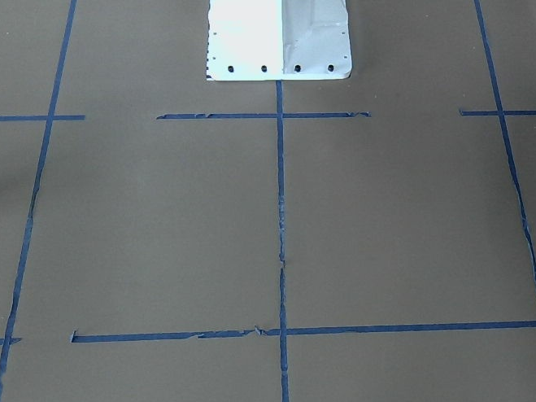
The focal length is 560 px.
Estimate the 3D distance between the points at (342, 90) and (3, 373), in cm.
71.3
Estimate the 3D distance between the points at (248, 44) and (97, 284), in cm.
51.4
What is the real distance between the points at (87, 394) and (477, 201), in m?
0.67
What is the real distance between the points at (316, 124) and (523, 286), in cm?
44.6
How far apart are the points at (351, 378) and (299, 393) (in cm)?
7.8
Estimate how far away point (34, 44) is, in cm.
104.0
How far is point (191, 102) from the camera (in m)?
1.00
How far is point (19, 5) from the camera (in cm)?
107.4
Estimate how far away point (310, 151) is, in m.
0.97
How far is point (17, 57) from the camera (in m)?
1.02
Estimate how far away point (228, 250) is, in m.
0.88
